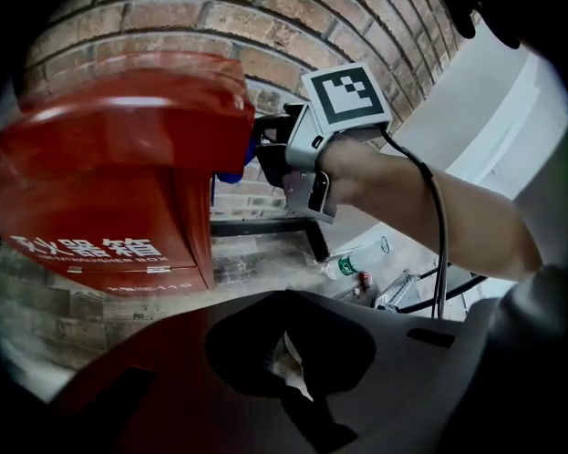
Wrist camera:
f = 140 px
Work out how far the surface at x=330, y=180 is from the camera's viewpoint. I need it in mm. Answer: 137 mm
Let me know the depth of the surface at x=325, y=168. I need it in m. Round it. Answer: 0.13 m
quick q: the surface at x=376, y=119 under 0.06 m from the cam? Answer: nope
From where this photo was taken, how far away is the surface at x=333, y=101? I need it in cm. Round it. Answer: 9 cm
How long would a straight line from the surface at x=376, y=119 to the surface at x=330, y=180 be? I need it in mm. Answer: 72 mm
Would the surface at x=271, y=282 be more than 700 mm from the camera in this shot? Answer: nope
